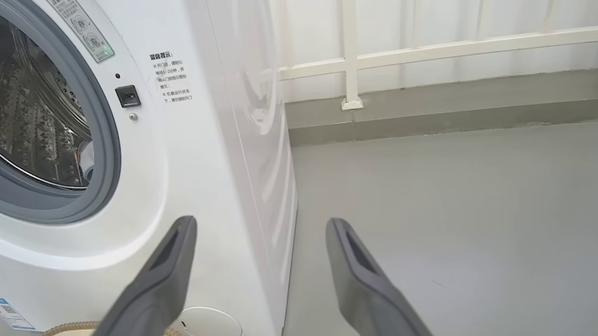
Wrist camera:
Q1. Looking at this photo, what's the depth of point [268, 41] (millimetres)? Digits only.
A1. 560

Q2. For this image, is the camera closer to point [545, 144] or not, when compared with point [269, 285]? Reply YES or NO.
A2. NO.

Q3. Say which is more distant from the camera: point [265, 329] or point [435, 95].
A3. point [435, 95]

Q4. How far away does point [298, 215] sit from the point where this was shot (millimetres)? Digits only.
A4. 827

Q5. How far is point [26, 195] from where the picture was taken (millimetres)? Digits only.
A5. 431

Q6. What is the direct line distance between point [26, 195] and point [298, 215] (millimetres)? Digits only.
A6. 571

